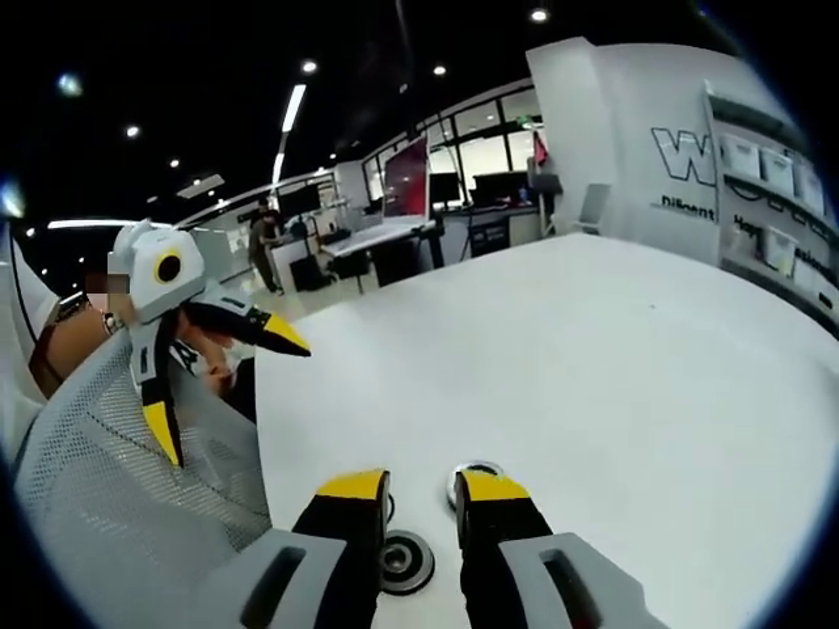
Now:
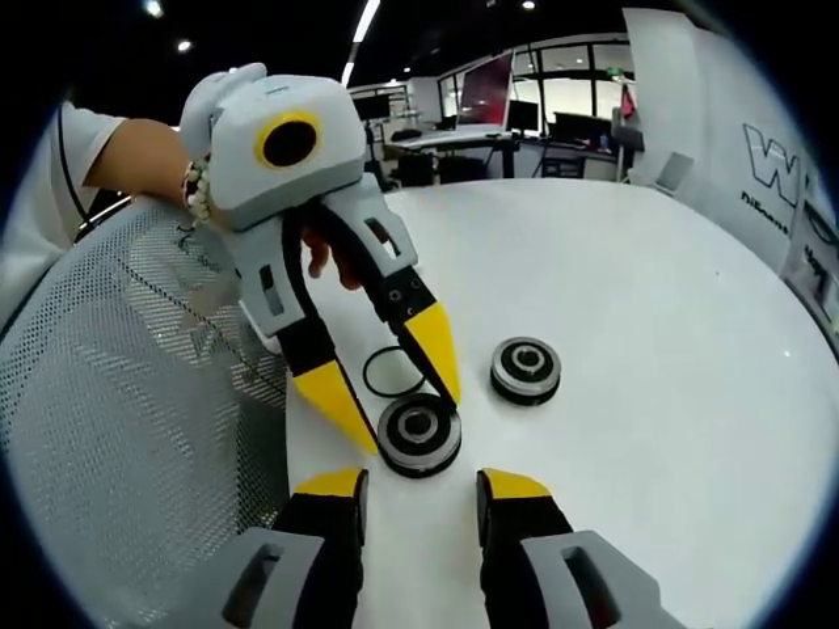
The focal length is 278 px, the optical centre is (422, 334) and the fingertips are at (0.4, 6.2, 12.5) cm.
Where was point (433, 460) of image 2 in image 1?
[415, 582]
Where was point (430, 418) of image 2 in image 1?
[404, 552]
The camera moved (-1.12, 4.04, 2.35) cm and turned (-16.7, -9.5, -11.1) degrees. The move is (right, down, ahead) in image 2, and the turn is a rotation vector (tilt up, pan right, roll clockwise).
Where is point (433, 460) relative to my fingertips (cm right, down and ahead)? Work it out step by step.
Match in image 1: (415, 582)
Lens distortion: too large to triangulate
Depth by eye ≈ 12.0 cm
Right of the camera ≈ 0.5 cm
Down from the camera ≈ 5.9 cm
From the fingertips = (right, down, depth) - fingertips = (0.5, 5.9, 12.0) - (0.4, 6.2, 12.5) = (0.1, -0.3, -0.5) cm
Would closing now pinch that exact spot? yes
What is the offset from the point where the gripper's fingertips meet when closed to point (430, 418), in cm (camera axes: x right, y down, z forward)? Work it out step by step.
Match in image 1: (404, 552)
Lens distortion: too large to triangulate
Depth by eye ≈ 13.3 cm
Right of the camera ≈ 0.4 cm
Down from the camera ≈ 4.2 cm
From the fingertips = (right, down, depth) - fingertips = (0.4, 4.2, 13.3) - (0.4, 6.2, 12.5) = (0.0, -2.0, 0.8) cm
Would closing now pinch that exact spot? no
